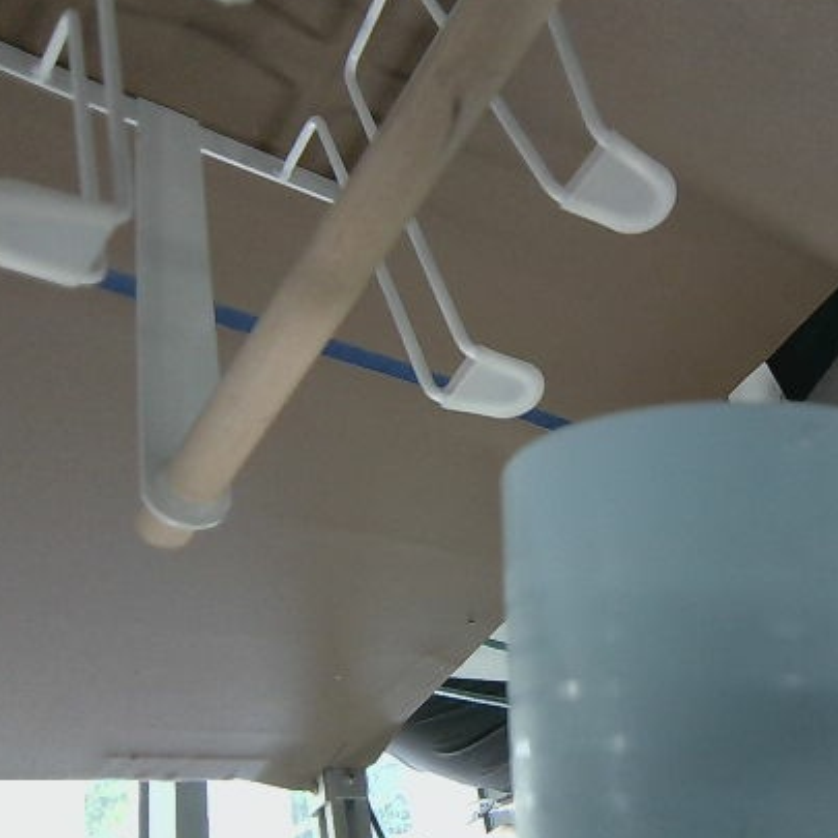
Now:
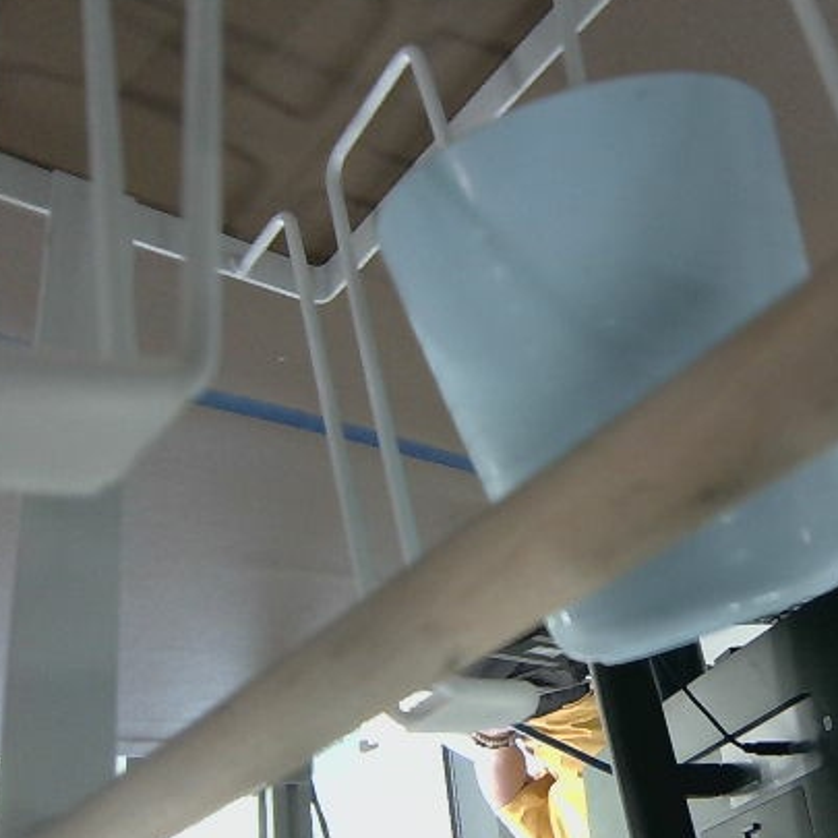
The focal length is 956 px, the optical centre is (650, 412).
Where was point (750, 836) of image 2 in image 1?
hidden
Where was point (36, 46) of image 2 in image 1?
out of view
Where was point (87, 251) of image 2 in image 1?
[167, 147]
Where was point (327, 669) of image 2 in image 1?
[379, 151]
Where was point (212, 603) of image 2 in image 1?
[266, 572]
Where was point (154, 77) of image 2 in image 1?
[211, 9]
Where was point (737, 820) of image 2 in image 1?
hidden
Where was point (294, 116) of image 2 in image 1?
[316, 39]
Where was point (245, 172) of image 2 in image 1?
[281, 94]
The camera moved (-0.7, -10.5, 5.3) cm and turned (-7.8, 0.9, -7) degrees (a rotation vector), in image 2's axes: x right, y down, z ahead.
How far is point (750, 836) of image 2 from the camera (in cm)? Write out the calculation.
In image 1: hidden, so can't triangulate
Estimated depth ≈ 60.6 cm
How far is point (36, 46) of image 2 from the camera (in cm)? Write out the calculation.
In image 1: out of view, so can't triangulate
Estimated depth ≈ 21.4 cm
